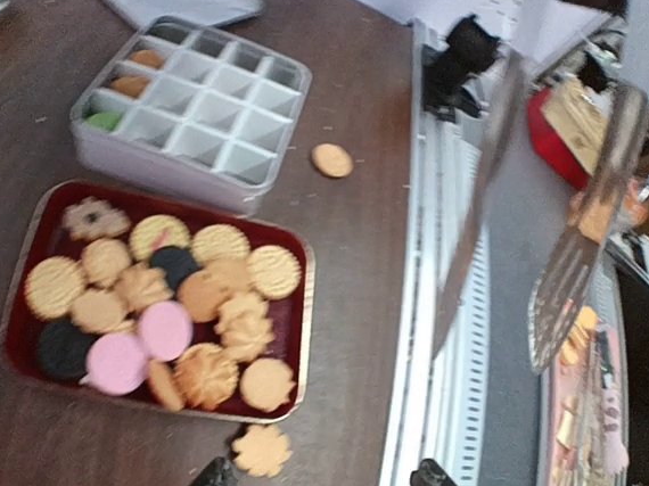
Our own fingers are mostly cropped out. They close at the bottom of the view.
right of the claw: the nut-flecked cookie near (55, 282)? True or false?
False.

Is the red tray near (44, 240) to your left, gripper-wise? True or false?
True.

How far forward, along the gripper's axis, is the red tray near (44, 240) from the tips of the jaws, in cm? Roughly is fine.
The axial distance from the jaws to the red tray near (44, 240) is 18 centimeters.

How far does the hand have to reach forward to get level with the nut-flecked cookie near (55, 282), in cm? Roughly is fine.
Measured along the approach axis, the fingertips are short of the nut-flecked cookie near (55, 282) by 16 centimeters.

